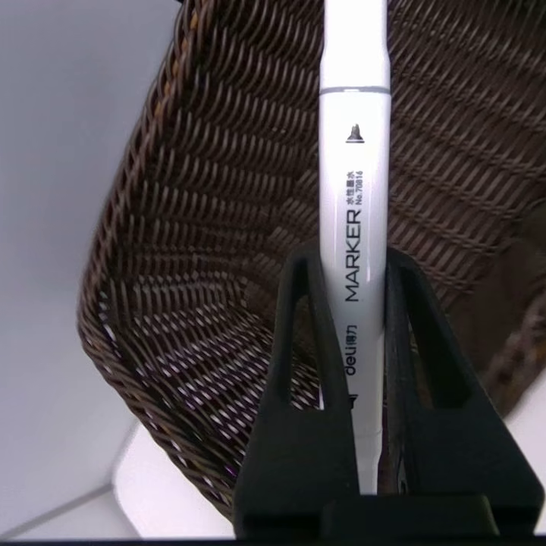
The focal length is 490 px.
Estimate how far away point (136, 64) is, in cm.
20.8
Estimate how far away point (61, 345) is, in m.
0.289
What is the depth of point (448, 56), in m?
0.240
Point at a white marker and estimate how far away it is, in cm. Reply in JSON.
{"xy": [356, 65], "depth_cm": 13.2}
